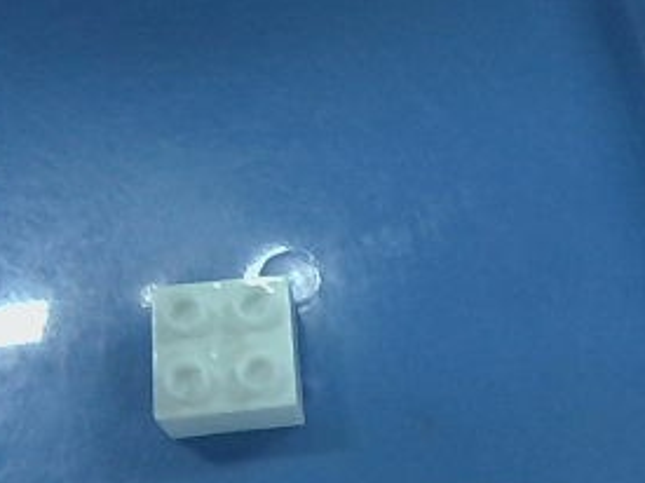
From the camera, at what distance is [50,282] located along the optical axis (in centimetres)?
28.6

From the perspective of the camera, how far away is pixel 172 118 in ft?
0.990

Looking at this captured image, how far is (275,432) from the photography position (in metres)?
0.264

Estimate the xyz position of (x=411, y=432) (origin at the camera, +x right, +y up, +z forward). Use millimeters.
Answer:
(21, -46, 261)

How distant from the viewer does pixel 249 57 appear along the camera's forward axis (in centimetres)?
30.8

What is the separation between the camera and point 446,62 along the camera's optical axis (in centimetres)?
30.1

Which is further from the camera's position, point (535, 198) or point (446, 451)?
point (535, 198)

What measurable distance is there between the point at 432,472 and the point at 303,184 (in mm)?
84

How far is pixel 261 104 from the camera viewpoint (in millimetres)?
301

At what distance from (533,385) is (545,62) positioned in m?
0.094

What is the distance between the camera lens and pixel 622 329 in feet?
0.872

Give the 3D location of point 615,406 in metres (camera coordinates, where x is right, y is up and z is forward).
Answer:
(0.071, -0.040, 0.258)

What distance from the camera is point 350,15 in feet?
1.018

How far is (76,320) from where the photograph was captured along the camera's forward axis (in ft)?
0.921

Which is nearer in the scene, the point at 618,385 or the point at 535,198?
the point at 618,385

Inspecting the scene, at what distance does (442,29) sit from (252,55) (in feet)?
0.176

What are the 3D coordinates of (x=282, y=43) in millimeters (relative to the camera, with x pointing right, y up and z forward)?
(-11, 56, 309)

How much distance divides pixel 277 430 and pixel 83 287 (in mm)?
63

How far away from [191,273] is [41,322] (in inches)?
1.50

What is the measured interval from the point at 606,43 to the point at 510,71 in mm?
29
